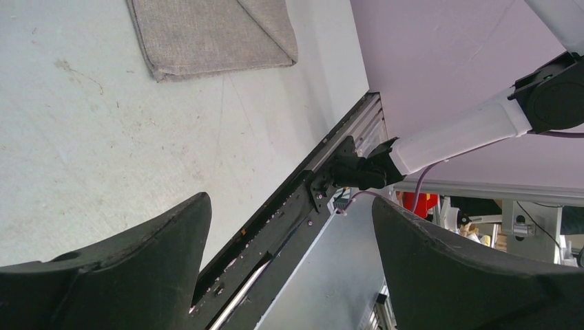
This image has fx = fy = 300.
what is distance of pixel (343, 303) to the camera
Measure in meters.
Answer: Around 0.693 m.
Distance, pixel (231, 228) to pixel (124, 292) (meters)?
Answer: Around 0.350 m.
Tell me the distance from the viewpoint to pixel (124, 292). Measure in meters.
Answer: Around 0.074 m.
